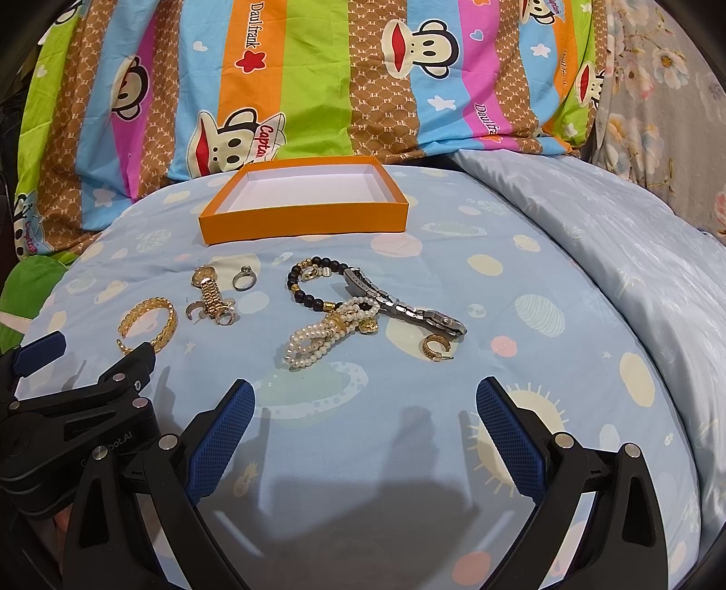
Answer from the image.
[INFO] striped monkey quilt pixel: 317,81
